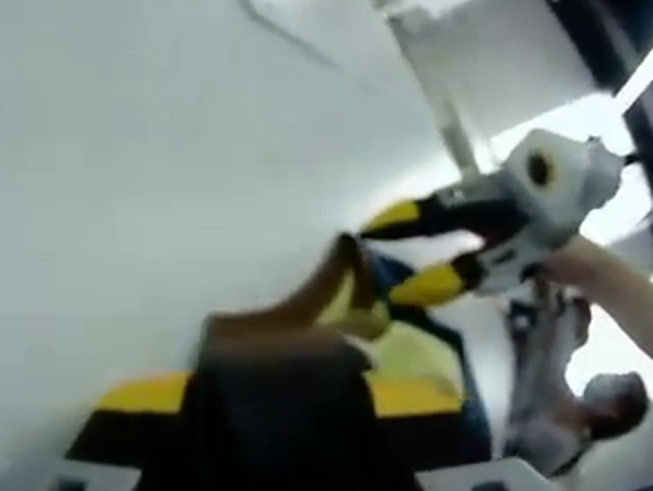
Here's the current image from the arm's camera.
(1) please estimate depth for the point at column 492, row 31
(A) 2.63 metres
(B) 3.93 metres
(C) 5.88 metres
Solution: (B) 3.93 metres
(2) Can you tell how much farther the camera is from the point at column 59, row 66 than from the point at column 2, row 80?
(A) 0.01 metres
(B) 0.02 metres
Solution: (B) 0.02 metres
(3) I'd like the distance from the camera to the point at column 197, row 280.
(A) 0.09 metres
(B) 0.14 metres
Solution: (B) 0.14 metres
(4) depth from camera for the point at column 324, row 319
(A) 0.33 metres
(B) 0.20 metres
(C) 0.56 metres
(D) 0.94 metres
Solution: (B) 0.20 metres
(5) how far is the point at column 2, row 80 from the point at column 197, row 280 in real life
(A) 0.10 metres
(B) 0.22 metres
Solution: (A) 0.10 metres
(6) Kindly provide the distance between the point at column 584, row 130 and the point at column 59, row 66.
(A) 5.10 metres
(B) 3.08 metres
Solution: (A) 5.10 metres
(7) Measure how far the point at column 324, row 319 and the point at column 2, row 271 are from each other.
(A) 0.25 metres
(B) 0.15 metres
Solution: (B) 0.15 metres
